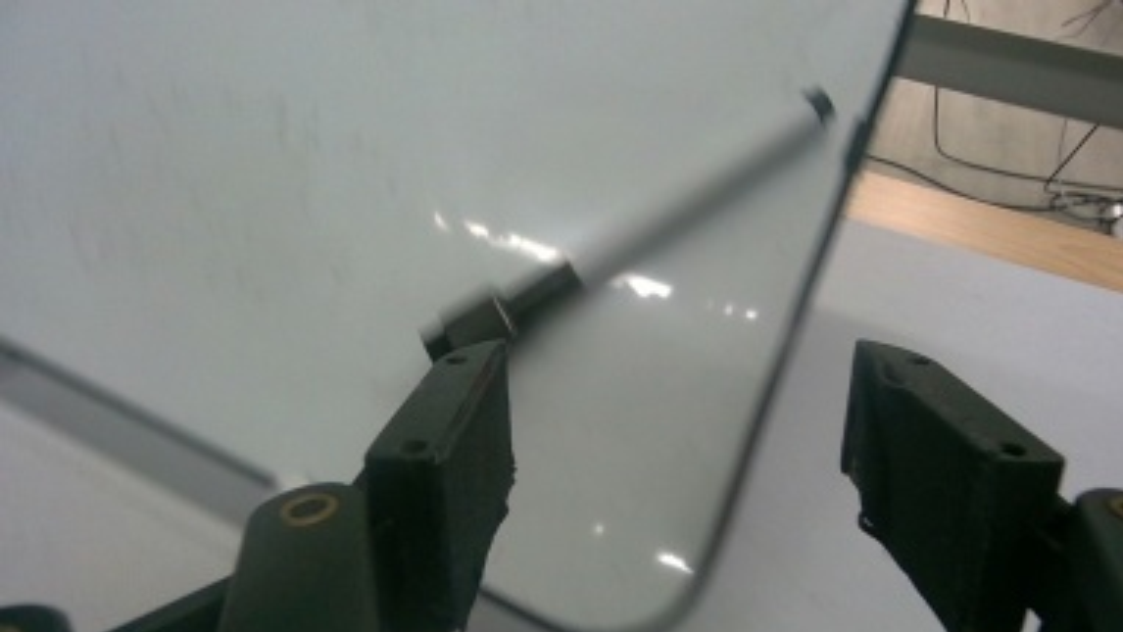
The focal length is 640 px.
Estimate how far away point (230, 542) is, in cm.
20.5
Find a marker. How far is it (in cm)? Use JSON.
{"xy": [492, 316], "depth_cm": 17.4}
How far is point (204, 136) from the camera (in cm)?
20.7
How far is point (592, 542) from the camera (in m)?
0.165
